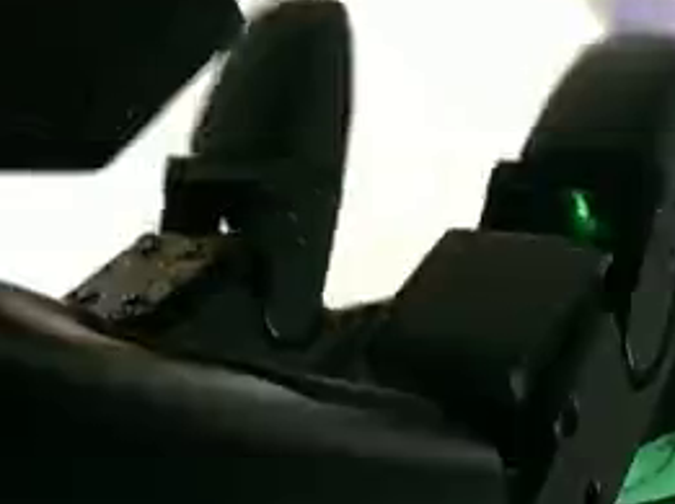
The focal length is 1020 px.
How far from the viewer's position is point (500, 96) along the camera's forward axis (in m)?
0.409

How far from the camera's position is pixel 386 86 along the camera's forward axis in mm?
396

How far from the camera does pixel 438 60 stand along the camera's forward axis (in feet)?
1.253

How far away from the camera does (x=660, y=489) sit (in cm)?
84.5

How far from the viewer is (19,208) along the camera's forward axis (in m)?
0.467

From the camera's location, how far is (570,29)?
14.62 inches

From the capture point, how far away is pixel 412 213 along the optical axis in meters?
0.498

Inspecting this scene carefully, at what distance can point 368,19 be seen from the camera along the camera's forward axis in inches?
13.95
